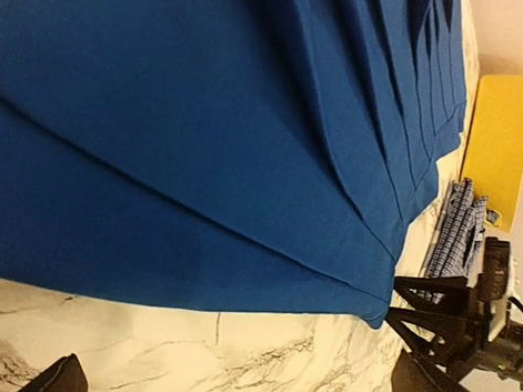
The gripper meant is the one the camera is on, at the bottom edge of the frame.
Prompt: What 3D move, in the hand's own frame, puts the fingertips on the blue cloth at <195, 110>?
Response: You'd move 1.6 cm left, 5.6 cm up and 7.2 cm forward.

